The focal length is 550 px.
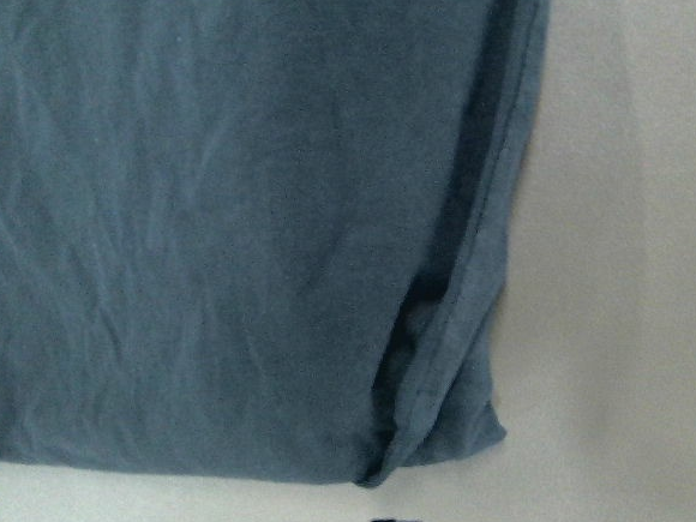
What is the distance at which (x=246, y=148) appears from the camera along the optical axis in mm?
165

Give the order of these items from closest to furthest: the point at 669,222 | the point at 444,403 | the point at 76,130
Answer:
1. the point at 669,222
2. the point at 444,403
3. the point at 76,130

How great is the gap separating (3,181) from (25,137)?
0.02 m

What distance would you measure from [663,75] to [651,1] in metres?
0.02

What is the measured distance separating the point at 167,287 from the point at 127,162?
46 mm

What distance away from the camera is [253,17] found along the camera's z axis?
6.10 inches

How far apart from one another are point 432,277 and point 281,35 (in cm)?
8.0

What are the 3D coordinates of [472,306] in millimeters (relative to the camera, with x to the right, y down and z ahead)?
(35, 13, 157)

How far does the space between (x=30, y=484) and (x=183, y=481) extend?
0.09m

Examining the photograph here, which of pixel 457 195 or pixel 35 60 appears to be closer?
pixel 457 195

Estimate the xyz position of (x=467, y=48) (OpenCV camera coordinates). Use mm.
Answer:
(31, -56, 145)

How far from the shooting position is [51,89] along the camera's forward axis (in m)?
0.21

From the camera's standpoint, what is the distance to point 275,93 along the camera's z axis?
157mm

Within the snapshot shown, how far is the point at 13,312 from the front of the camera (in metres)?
0.23

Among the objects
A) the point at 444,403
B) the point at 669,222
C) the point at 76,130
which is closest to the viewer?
the point at 669,222

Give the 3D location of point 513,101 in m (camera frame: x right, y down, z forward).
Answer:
(0.043, -0.042, 0.145)

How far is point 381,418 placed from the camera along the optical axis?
0.17 m

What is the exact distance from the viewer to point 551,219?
15.1cm

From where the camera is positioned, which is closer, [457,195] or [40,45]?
[457,195]

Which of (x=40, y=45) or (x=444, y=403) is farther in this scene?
(x=40, y=45)

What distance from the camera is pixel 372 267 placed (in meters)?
0.16

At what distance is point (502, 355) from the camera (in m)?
0.16

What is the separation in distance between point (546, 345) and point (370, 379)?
0.05 metres
